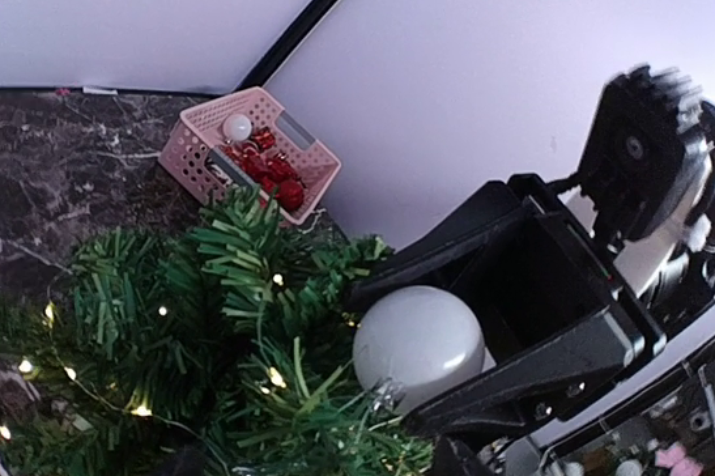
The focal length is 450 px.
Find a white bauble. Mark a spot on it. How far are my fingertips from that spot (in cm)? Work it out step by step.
Where the fingertips would meet: pixel (319, 468), depth ~ 9.2 cm
White bauble: pixel (425, 336), depth ~ 13.8 cm
Ahead = object depth - fingertip depth = 13.8 - 9.2 = 4.6 cm
Right of the fingertips ~ 3.5 cm
Down from the fingertips ~ -2.0 cm
Total distance = sqrt(ahead**2 + right**2 + down**2) = sqrt(4.6**2 + 3.5**2 + (-2.0)**2) = 6.1 cm
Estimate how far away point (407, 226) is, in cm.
85.3
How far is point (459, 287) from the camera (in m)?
0.187
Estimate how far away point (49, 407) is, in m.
0.286
